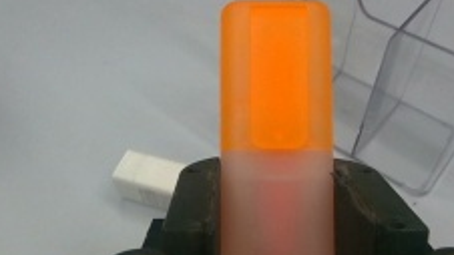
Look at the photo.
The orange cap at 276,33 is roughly 0.9 in across.
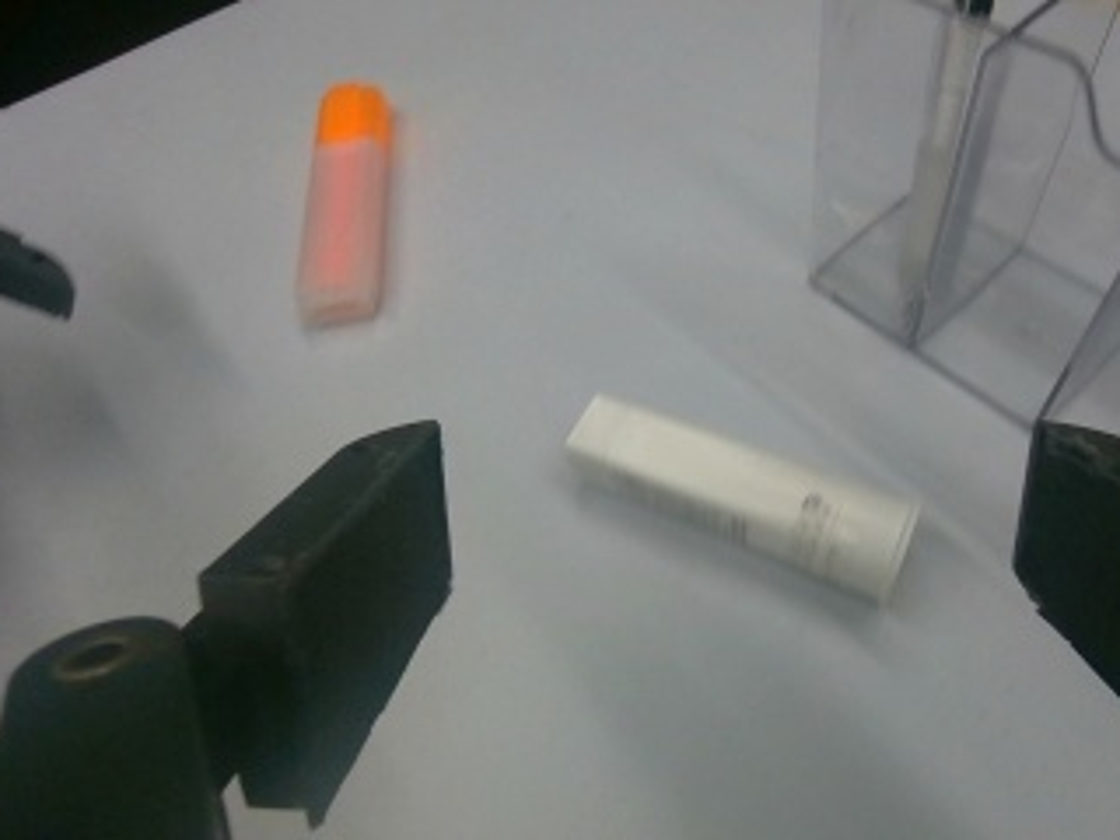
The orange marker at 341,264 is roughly 1.0 in across.
